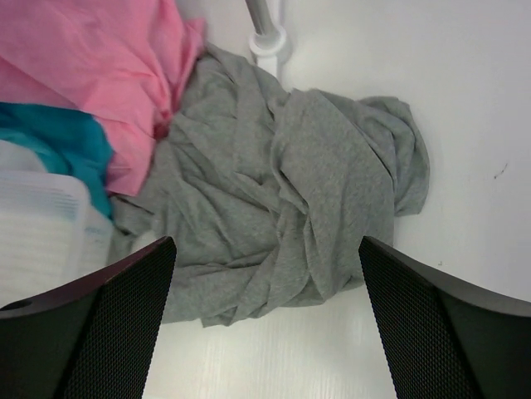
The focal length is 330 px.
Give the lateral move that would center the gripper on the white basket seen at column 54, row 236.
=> left by 30.3 cm
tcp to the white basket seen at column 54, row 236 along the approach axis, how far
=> 17.9 cm
